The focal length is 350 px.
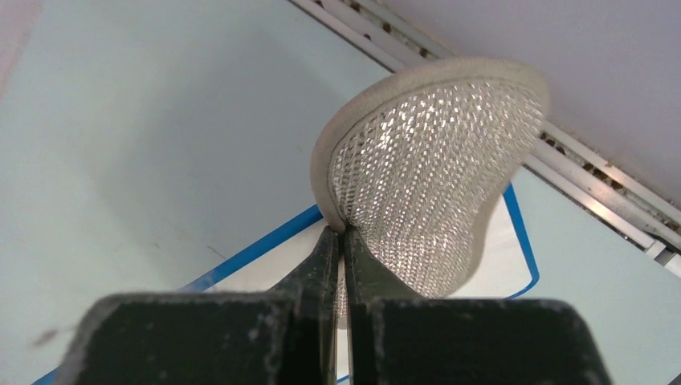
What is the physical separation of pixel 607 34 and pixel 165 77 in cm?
40.2

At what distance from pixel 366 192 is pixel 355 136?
0.079 ft

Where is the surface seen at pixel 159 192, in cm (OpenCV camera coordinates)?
(-19.6, -0.1, 36.5)

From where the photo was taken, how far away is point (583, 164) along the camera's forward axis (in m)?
0.335

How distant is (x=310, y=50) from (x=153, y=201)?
8.98 inches

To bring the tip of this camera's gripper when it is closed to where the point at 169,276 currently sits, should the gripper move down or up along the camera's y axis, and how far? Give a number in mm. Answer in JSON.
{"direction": "down", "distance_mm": 73}

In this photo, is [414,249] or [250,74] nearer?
[414,249]

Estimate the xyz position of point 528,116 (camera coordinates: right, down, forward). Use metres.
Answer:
(0.067, -0.028, 0.124)

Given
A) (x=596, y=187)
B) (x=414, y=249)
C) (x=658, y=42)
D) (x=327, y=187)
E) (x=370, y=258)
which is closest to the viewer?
(x=370, y=258)

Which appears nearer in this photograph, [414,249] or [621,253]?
[414,249]

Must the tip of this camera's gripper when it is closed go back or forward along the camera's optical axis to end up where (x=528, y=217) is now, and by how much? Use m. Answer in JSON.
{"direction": "forward", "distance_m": 0.149}

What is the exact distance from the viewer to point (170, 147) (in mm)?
358

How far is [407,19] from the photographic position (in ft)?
1.135

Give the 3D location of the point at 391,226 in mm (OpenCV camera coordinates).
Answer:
(20, 14, 145)

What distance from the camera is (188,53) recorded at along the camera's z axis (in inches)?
13.60

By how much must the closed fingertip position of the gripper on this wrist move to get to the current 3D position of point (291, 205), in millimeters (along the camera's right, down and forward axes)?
(-50, -5, 189)

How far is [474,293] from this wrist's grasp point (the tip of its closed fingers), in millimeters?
157

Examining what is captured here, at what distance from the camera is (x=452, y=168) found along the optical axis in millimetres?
132

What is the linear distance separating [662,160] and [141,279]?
0.524 meters

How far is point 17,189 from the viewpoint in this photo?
40.2 centimetres

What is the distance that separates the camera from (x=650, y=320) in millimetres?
289

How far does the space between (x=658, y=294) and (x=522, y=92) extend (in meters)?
0.288

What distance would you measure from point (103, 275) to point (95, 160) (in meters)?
0.131

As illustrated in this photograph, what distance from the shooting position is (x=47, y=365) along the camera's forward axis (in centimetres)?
41.7

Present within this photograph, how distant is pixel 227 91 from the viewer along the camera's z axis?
1.118ft

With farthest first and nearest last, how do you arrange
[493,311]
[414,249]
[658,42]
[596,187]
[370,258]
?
[596,187], [658,42], [414,249], [370,258], [493,311]

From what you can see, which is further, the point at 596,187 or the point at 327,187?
the point at 596,187
